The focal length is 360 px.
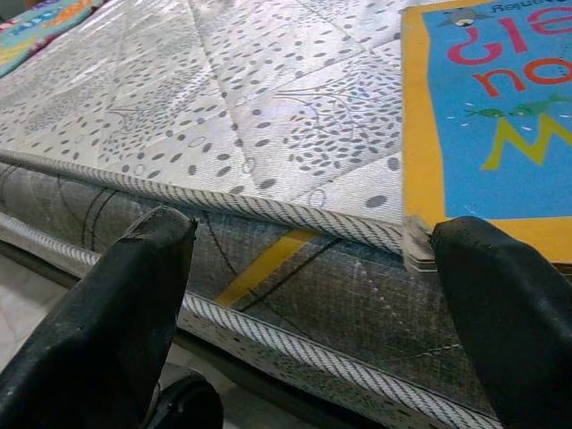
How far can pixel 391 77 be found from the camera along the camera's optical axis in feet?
0.677

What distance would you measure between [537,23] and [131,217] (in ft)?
0.800

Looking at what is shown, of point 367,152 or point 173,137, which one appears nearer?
point 367,152

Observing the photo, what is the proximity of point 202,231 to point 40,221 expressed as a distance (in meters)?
0.196

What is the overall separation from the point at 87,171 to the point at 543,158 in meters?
0.254

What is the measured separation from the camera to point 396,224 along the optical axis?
0.138 metres

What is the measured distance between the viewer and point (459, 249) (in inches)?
3.36

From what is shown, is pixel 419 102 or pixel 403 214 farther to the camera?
pixel 419 102

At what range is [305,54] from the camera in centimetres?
26.0

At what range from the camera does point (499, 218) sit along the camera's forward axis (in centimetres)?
11.7

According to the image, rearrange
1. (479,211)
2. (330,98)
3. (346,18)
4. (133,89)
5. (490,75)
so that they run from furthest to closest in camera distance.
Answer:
(133,89), (346,18), (330,98), (490,75), (479,211)

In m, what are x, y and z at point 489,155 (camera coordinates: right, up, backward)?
(0.075, 0.020, -0.135)

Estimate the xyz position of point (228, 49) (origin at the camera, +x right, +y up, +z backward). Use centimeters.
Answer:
(-5.3, 14.2, -32.0)

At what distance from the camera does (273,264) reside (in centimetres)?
16.5

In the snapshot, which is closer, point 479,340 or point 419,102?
point 479,340

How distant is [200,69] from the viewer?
0.309m

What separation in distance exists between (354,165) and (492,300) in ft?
0.331

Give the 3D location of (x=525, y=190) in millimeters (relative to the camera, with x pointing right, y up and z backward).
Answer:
(79, 7, -121)

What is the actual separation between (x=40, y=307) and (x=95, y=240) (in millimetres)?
676

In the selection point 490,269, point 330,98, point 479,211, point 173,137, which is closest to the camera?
point 490,269

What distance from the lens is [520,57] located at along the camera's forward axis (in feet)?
0.554

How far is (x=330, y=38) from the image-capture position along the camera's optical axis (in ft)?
0.871

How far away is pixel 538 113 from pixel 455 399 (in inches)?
4.55
